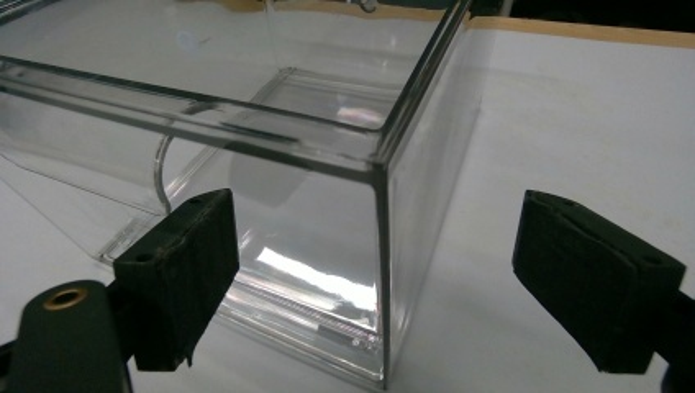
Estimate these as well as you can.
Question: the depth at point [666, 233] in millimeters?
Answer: 164

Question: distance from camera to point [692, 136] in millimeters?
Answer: 205

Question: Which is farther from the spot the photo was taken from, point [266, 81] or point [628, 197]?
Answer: point [266, 81]

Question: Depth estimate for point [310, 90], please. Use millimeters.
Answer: 265

